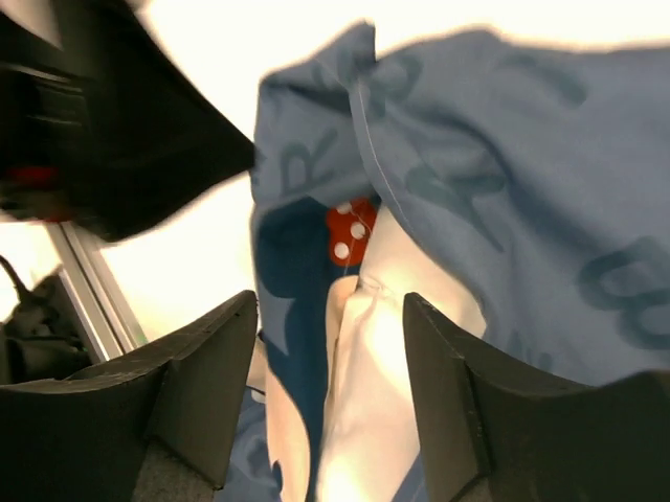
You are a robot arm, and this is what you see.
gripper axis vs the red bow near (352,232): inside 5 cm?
no
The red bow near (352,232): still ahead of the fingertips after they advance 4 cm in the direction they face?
yes
